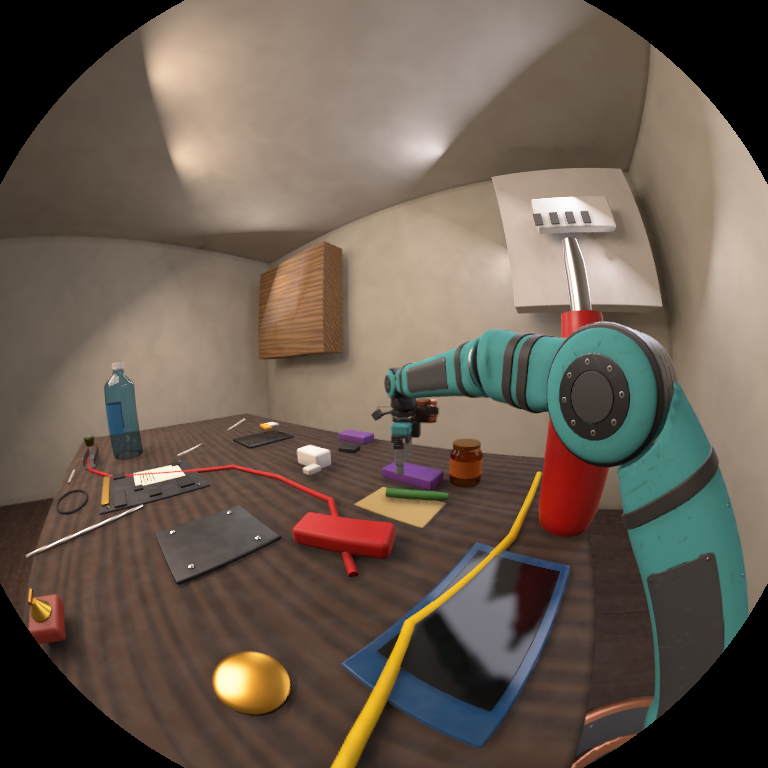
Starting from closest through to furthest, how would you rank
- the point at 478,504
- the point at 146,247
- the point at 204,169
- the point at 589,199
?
the point at 478,504
the point at 589,199
the point at 204,169
the point at 146,247

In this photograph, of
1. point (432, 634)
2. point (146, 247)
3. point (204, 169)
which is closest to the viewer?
point (432, 634)

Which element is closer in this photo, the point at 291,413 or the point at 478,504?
the point at 478,504

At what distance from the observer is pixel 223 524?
0.510m

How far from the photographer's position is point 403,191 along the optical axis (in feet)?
6.235

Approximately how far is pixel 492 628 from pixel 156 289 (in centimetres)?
354.9

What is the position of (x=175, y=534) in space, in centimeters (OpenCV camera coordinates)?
(-51.1, 36.9, 41.7)

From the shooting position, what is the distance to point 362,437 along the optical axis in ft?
4.174

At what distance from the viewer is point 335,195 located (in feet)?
6.282

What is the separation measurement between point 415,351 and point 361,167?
63.66 inches

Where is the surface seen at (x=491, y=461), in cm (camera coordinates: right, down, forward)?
(43.2, 31.1, 95.6)

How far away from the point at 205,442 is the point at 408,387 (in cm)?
130.9

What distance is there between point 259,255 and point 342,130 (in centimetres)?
234.4

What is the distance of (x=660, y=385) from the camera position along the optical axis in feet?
0.352

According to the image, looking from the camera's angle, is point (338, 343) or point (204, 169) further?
point (338, 343)

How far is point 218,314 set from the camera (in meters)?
2.747

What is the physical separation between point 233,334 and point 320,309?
1.529 m

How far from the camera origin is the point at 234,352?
298.1 centimetres

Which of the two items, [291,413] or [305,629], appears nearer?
[305,629]

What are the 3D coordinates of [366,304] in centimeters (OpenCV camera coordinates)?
(-16.7, -76.1, 241.4)

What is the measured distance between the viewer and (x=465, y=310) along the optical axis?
6.240 ft

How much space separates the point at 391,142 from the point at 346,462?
6.668ft

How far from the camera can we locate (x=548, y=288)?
4.124ft
